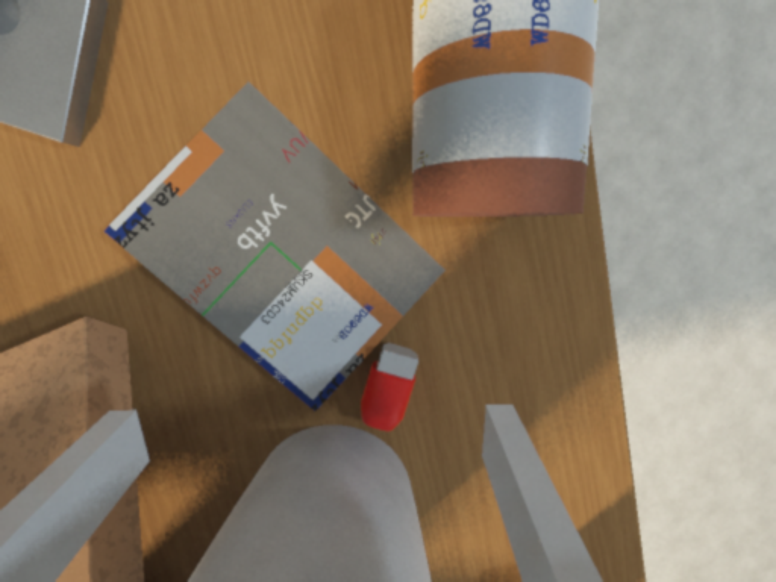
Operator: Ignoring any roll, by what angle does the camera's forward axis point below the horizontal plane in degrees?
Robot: 81
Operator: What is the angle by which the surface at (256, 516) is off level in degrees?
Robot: 87
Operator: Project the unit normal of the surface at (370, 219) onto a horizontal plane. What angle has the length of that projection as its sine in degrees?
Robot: 8
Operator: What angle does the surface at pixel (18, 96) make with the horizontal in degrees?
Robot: 0
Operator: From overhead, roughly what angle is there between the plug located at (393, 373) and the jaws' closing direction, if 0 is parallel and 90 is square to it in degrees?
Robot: 72
